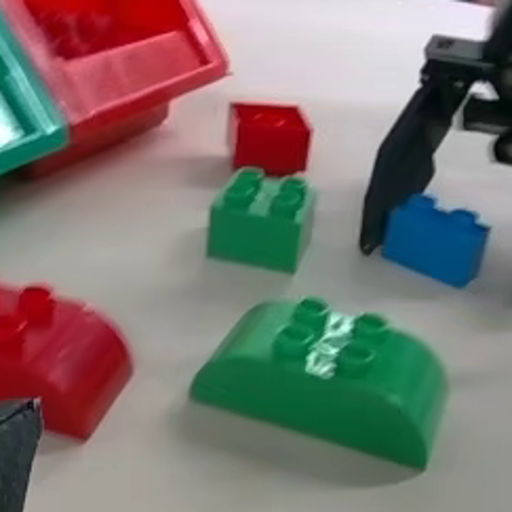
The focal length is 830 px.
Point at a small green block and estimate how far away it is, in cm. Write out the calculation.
Pixel: (260, 222)
Opposite edges: (211, 208), (310, 228)
Span in pixels = √((310 − 211)² + (228 − 208)²) = 101 px
Real span ≈ 3.4 cm
Depth = focal length × real span / span in pixels = 830 × 3.4 / 101 = 27.9 cm
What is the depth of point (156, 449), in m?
0.202
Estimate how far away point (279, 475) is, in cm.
19.9
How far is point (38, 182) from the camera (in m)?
0.330
